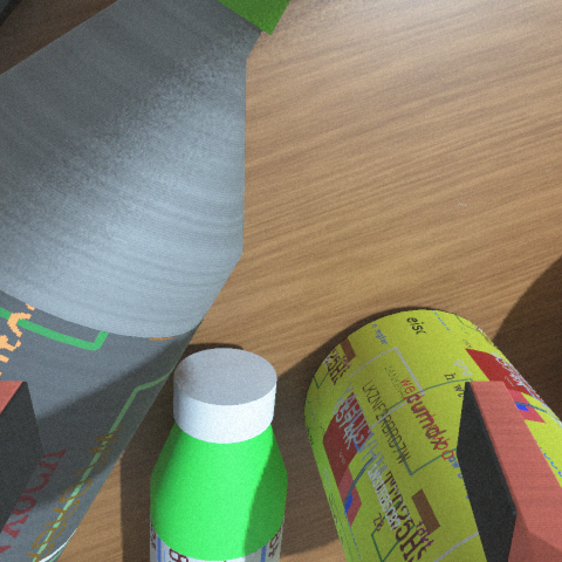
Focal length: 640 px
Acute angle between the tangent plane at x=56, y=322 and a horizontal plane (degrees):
2 degrees
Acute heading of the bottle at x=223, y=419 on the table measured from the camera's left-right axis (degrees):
85 degrees
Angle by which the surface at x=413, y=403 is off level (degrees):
90 degrees
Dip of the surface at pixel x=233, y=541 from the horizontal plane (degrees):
6 degrees
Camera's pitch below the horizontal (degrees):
62 degrees
